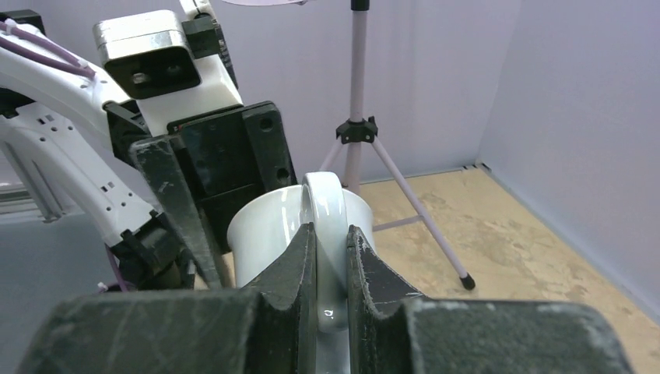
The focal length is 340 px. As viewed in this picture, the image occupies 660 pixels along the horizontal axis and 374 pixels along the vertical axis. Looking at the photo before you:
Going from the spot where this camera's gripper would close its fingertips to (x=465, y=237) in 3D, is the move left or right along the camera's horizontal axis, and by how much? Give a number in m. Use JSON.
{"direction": "right", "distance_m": 0.260}

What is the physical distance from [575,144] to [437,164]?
33.8 cm

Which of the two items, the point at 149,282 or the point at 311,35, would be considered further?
the point at 311,35

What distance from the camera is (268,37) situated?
0.644m

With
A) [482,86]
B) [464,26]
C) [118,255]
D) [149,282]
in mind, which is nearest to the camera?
[118,255]

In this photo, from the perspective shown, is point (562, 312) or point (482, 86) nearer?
point (562, 312)

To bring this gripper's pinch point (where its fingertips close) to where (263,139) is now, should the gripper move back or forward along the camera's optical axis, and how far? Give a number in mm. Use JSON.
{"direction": "forward", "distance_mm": 54}

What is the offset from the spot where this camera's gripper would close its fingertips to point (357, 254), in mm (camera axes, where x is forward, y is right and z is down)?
(-43, 8, -7)

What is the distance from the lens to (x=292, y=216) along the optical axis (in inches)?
6.44

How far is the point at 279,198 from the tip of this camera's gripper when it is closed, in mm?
43

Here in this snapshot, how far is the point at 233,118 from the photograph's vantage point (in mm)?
199

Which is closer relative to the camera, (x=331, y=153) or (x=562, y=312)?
(x=562, y=312)

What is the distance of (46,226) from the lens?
0.690m

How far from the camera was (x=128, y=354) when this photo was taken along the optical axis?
0.031m

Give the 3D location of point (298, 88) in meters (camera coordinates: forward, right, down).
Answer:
(0.715, -0.080, -0.218)

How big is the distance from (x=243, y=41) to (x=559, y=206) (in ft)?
2.382

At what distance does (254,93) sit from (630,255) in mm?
758

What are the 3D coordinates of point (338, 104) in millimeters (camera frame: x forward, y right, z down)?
(758, 4, -196)

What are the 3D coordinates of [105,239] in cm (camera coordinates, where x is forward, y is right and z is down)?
(45.1, -31.1, 6.5)

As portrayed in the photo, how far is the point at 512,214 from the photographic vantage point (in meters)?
0.735

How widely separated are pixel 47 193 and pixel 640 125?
1088 millimetres

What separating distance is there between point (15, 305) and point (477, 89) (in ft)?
3.308

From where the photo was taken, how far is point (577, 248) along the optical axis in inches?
25.73

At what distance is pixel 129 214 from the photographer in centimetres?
45.5

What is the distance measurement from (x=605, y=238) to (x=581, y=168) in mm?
137

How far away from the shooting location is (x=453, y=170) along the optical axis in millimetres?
893

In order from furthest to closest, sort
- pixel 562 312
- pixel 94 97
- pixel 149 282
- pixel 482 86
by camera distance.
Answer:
pixel 482 86, pixel 149 282, pixel 94 97, pixel 562 312
